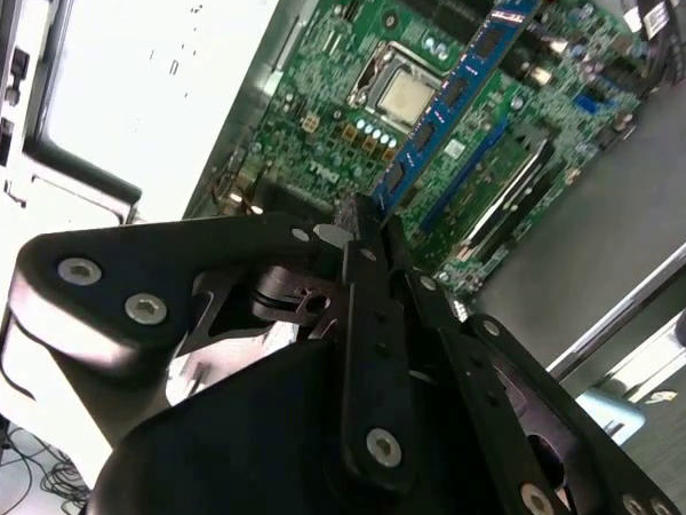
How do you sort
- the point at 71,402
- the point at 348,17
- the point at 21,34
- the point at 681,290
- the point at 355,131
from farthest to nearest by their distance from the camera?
the point at 355,131
the point at 348,17
the point at 681,290
the point at 21,34
the point at 71,402

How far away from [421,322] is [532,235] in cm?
32.4

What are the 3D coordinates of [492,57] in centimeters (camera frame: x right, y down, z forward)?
(4.7, -6.3, 14.2)

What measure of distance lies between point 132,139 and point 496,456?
21.5 cm

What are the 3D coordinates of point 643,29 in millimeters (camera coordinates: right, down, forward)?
(170, -130, 256)

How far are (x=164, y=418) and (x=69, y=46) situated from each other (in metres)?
0.20

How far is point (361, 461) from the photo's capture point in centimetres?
6.1

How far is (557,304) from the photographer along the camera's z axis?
33.2cm

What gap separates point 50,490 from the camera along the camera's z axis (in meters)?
1.79

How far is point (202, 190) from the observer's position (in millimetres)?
269

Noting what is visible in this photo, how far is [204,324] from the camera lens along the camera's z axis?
9.5cm

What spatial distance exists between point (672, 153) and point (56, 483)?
7.330ft

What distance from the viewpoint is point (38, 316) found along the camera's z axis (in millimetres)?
68

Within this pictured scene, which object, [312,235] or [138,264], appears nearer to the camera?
[138,264]

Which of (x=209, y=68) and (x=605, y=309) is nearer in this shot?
(x=209, y=68)

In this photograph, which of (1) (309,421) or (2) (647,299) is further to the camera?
(2) (647,299)

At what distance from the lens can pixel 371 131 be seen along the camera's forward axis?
0.35 m

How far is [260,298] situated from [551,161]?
0.33 m

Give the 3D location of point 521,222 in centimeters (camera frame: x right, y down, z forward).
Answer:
(15.6, -3.0, 39.4)

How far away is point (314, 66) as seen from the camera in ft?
1.10

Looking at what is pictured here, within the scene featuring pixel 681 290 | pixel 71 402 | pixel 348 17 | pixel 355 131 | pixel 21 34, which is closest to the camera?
pixel 71 402

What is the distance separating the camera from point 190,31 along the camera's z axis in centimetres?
19.5

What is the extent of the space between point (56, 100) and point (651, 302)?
0.32 metres
